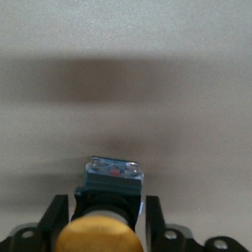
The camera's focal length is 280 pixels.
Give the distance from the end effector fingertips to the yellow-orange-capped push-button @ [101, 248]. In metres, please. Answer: 0.052 m.
